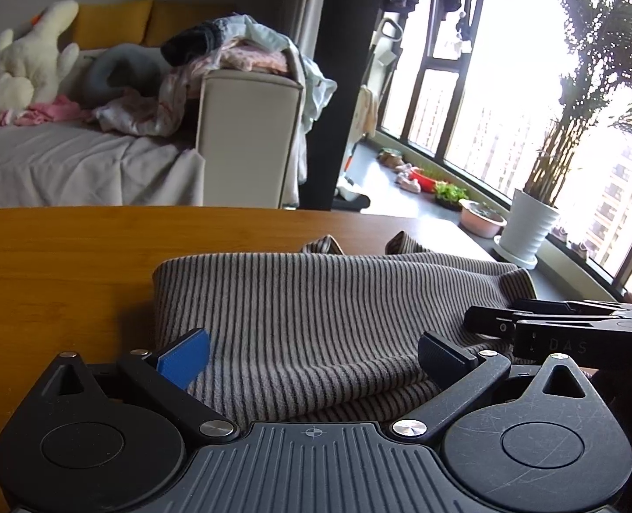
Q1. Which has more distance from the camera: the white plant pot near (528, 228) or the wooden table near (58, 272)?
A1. The white plant pot

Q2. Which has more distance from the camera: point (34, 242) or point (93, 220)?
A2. Point (93, 220)

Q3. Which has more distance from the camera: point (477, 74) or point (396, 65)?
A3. Point (396, 65)

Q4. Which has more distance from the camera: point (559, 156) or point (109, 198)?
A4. Point (559, 156)

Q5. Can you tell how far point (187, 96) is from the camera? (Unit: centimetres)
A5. 70.3 cm

